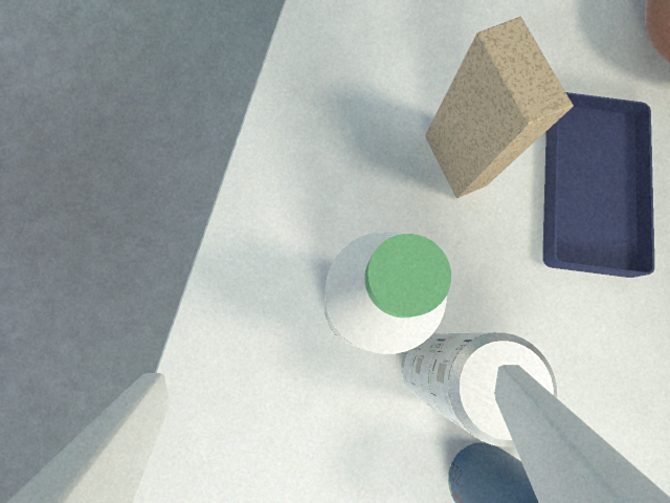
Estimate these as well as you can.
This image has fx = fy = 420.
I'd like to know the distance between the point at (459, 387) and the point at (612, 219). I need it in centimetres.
25.3 cm
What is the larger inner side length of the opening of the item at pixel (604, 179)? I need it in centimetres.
14.6 cm
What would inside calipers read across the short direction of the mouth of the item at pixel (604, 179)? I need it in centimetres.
7.6 cm
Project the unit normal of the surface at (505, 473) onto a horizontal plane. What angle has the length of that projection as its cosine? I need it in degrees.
0°
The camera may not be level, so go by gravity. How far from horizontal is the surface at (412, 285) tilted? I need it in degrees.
0°
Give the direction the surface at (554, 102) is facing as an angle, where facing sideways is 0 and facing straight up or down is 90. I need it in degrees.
90°
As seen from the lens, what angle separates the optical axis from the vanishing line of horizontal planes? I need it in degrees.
79°
